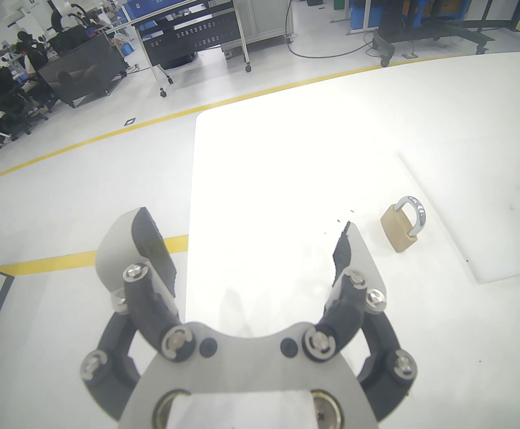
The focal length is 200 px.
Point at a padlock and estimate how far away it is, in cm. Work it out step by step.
Position in the image: (401, 236)
Edges: (393, 204), (416, 240)
Span in pixels = sqrt((416 - 393)^2 + (240 - 204)^2) = 43 px
Actual span: about 4.2 cm
Distance from the camera = focal length * actual span / span in pixels = 200 * 4.2 / 43 = 19.5 cm
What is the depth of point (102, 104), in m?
2.691
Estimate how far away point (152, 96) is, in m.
2.380
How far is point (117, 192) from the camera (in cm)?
148.6
